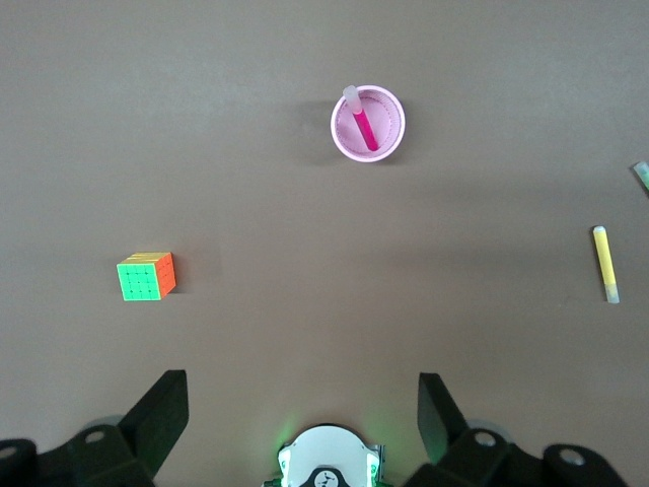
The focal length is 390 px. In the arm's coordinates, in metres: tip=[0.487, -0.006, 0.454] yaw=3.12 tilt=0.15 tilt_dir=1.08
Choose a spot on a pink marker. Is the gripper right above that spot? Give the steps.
Pink marker: pixel (350, 93)
Where the gripper would land: (340, 223)
Error right in the picture ~ 0.017 m
Error up in the picture ~ 0.171 m
Picture right, in the arm's axes = (cos(yaw), sin(yaw)) = (cos(3.12), sin(3.12)) = (-1.000, 0.022)
Picture up, in the arm's axes = (-sin(yaw), cos(yaw)) = (-0.022, -1.000)
Move = error right * picture right + error up * picture up = 0.017 * (-1.000, 0.022) + 0.171 * (-0.022, -1.000) = (-0.021, -0.171) m
Goal = tip + move = (0.487, -0.006) + (-0.021, -0.171) = (0.466, -0.177) m
Distance to move = sqrt((-0.021)**2 + (-0.171)**2) = 0.172 m
Lined up (within 0.02 m)? 0.172 >= 0.02, so no
